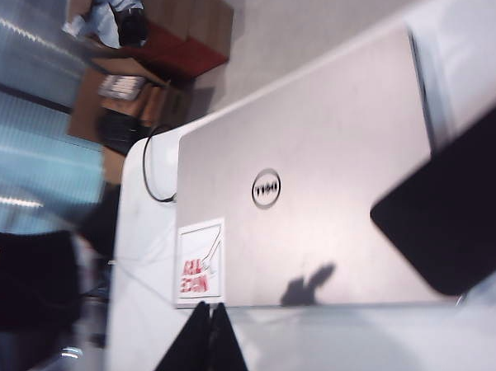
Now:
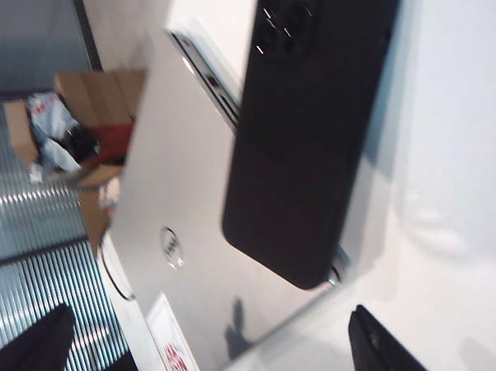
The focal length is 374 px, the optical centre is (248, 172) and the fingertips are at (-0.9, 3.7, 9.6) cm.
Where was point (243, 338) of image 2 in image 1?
[312, 295]
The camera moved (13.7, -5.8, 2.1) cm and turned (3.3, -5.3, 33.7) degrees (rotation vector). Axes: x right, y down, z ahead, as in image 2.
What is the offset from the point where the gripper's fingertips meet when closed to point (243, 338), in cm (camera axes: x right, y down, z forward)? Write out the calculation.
Same point in image 1: (312, 295)
Lens distortion: small
With the camera's turn undone = (312, 295) rotated by (-3.3, 5.3, -33.7) degrees = (415, 253)
Disparity in x = 415 - 243 = 172 px
Pixels from centre = 415 - 248 = 167 px
Depth = (focal length * move right - pixels from centre * move ahead) / disparity = (374 * 13.7 - 167 * 2.1) / 172 = (5123.8 - 350.7) / 172 = 4773.1 / 172 = 27.8 cm
Right of the camera = (x - centre x) * depth / focal length = (243 - 248) * 27.8 / 374 = -0.4 cm
Down from the camera = (y - centre y) * depth / focal length = (338 - 172) * 27.8 / 374 = 12.3 cm
Offset = (right, down, depth) - fingertips = (-0.4, 12.3, 27.8) - (-0.9, 3.7, 9.6) = (0.5, 8.6, 18.2) cm
Would the fingertips close on that exact spot? no
